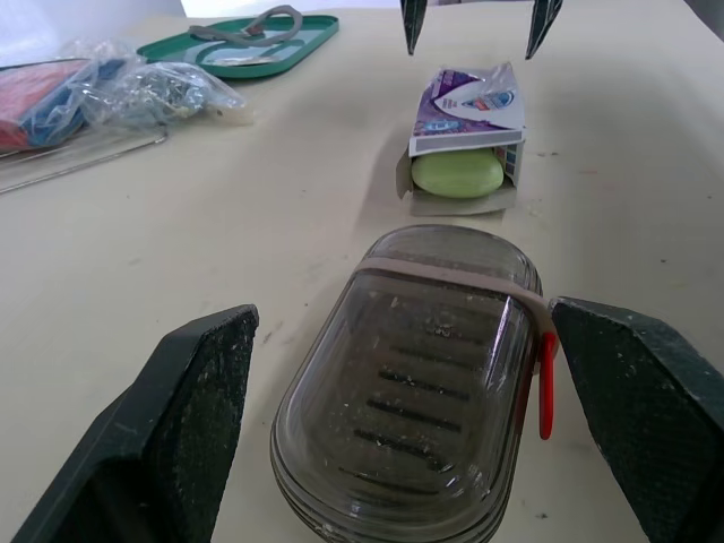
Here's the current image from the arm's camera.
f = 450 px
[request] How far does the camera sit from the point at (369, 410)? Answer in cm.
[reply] Approximately 11.2 cm
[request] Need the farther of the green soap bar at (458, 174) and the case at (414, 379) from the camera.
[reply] The green soap bar
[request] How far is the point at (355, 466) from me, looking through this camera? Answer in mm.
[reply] Approximately 102 mm
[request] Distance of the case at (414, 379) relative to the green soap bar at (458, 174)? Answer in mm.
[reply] Approximately 143 mm
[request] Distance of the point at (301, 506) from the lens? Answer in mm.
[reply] Approximately 102 mm
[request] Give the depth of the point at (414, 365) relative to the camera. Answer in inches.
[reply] Approximately 4.8 in
